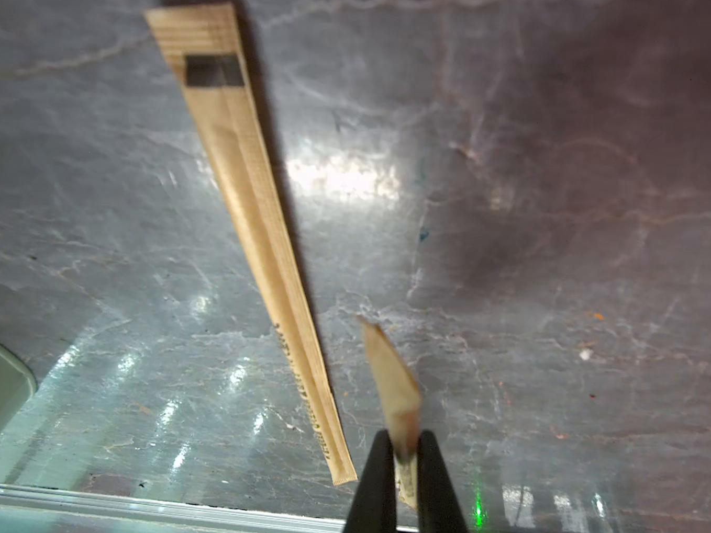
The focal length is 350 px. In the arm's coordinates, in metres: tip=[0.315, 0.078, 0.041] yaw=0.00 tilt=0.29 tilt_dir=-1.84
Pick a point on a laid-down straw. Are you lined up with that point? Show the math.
Laid-down straw: pixel (197, 34)
Going straight down, the gripper lands at: (419, 344)
Gap right in the picture ≈ -0.040 m
Gap up in the picture ≈ 0.086 m
Picture right, in the arm's axes = (cos(yaw), sin(yaw)) = (cos(0.00), sin(0.00)) = (1.000, 0.000)
Picture up, in the arm's axes = (-sin(yaw), cos(yaw)) = (0.000, 1.000)
Move = gap right × picture right + gap up × picture up = -0.040 × (1.000, 0.000) + 0.086 × (0.000, 1.000) = (-0.040, 0.086) m
Target = tip + move = (0.315, 0.078) + (-0.040, 0.086) = (0.275, 0.164) m
Length of the move = √((-0.040)² + 0.086²) = 0.095 m
Lined up (within 0.02 m)? 0.095 ≥ 0.02, so no
